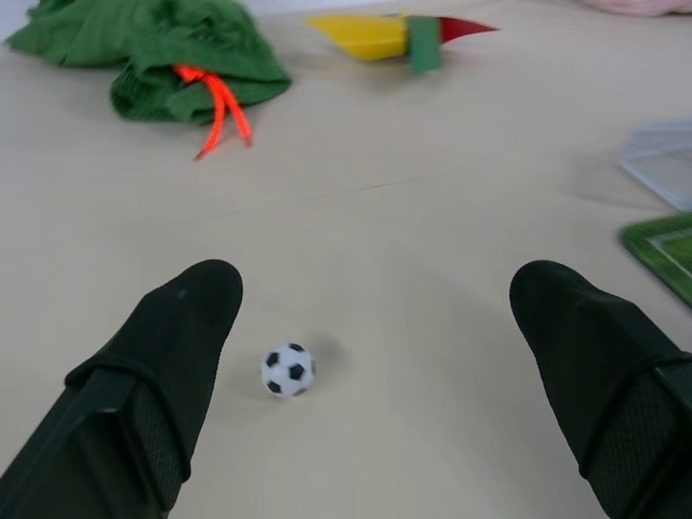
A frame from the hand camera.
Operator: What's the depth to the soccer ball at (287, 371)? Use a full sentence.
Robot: The range from the camera to the soccer ball at (287, 371) is 179 millimetres.
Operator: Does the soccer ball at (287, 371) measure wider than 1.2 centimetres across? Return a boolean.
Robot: true
